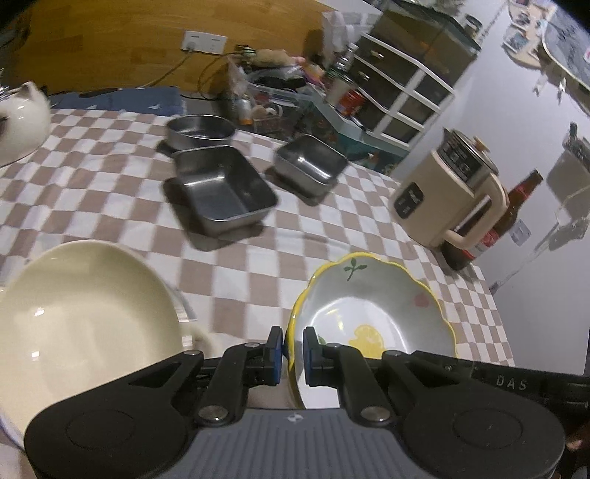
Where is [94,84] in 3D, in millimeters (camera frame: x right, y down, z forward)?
(-809, -754, 700)

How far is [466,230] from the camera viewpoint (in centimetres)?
45.4

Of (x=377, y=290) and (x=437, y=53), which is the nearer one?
(x=377, y=290)

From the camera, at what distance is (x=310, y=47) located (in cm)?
90.3

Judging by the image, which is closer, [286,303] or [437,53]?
[286,303]

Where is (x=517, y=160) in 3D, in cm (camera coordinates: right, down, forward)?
(62.0, -30.5, 53.5)

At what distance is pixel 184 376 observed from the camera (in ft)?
0.25

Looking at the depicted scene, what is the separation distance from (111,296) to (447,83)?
0.99 metres

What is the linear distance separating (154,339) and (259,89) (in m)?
0.78

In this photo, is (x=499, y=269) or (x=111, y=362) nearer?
(x=111, y=362)

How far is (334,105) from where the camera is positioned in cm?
76.8

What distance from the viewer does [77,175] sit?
11.16 inches

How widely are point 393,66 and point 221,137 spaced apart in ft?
2.00

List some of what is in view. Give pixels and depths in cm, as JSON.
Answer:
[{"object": "checked tablecloth", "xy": [313, 236], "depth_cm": 39.4}]

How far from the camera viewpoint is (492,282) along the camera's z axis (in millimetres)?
643

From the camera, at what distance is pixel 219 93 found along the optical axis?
38.72 inches

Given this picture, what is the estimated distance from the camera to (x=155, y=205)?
0.31 metres
